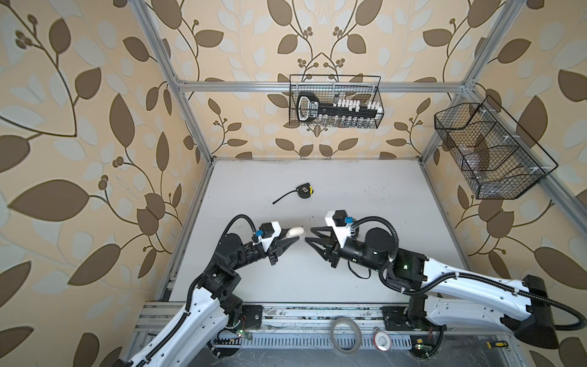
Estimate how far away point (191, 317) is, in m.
0.496
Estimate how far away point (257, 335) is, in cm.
72.3
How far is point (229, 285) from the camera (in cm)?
56.3
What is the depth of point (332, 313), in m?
0.765
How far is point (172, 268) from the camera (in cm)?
90.8
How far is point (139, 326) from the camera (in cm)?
75.3
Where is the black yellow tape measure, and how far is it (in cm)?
(304, 191), 105.1 cm
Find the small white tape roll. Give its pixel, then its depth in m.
(381, 339), 0.707 m
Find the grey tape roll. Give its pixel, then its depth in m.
(350, 321), 0.707 m
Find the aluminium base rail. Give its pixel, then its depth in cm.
(277, 318), 76.4 cm
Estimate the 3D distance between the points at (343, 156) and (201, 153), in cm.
77.1
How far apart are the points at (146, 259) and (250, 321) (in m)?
0.421
